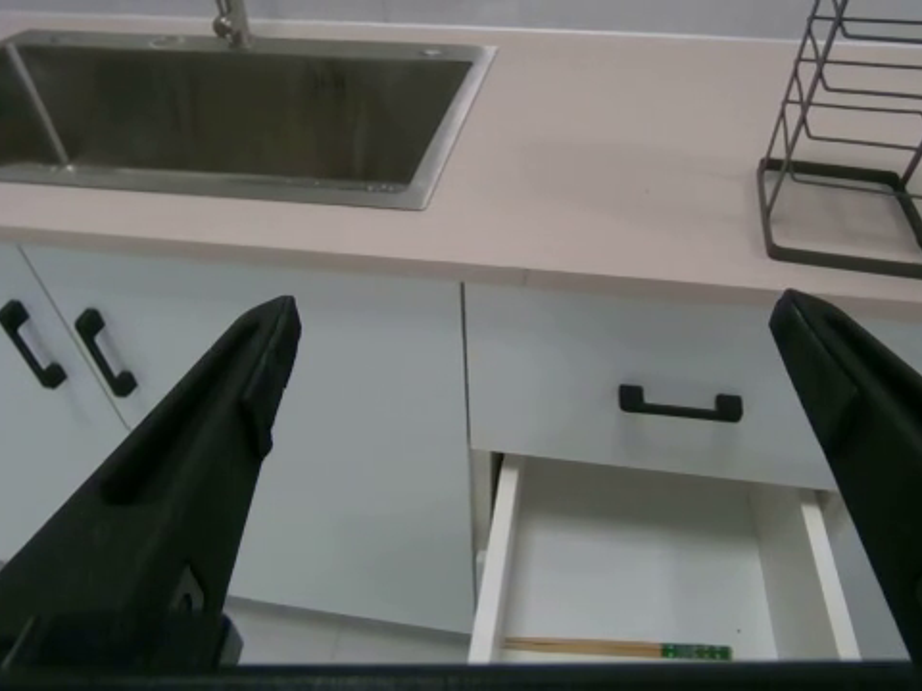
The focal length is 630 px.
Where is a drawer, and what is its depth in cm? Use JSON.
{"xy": [654, 557], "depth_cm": 74.4}
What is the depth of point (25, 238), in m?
0.51
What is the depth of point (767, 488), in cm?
73.5
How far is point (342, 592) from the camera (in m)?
0.88
